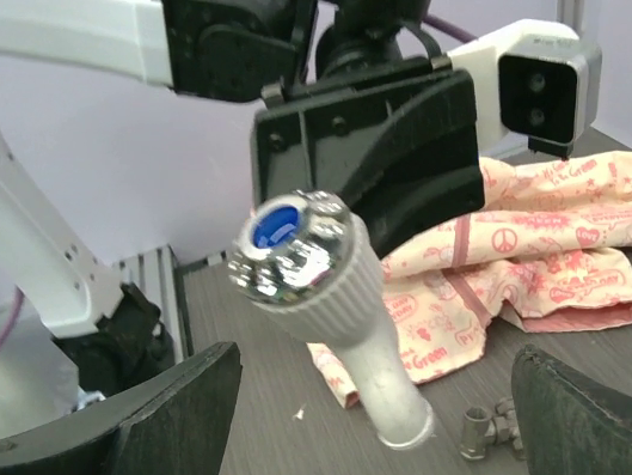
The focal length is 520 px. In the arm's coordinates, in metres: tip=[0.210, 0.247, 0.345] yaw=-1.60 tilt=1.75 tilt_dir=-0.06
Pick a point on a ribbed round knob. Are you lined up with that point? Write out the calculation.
Ribbed round knob: at (294, 255)
Spot straight below the gripper: (371, 353)
Offset right in the picture ≈ -0.015 m
Offset up in the picture ≈ 0.005 m
Picture right, in the arm's axes = (cos(yaw), sin(yaw)) = (cos(-1.60), sin(-1.60)) = (-0.029, -1.000)
Picture up, in the arm's axes = (-sin(yaw), cos(yaw)) = (1.000, -0.029)
Move = offset right × picture right + offset up × picture up = -0.015 × (-0.029, -1.000) + 0.005 × (1.000, -0.029) = (0.005, 0.015) m
New position = tip + move = (0.210, 0.247) + (0.005, 0.015) = (0.215, 0.262) m
Length of the move = √(0.005² + 0.015²) = 0.016 m
Lined up (within 0.02 m)? 0.016 < 0.02, so yes
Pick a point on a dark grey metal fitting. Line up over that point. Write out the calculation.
Dark grey metal fitting: at (489, 430)
Spot straight below the gripper: (371, 353)
Offset right in the picture ≈ 0.057 m
Offset up in the picture ≈ 0.169 m, after correcting for the viewing angle (in raw pixels, the point is below the landing spot)
Picture right, in the arm's axes = (cos(yaw), sin(yaw)) = (cos(-1.60), sin(-1.60)) = (-0.029, -1.000)
Picture up, in the arm's axes = (-sin(yaw), cos(yaw)) = (1.000, -0.029)
Move = offset right × picture right + offset up × picture up = 0.057 × (-0.029, -1.000) + 0.169 × (1.000, -0.029) = (0.167, -0.062) m
New position = tip + move = (0.210, 0.247) + (0.167, -0.062) = (0.377, 0.185) m
Length of the move = √(0.167² + (-0.062)²) = 0.178 m
Lined up to begin with (within 0.02 m)? 0.178 ≥ 0.02, so no
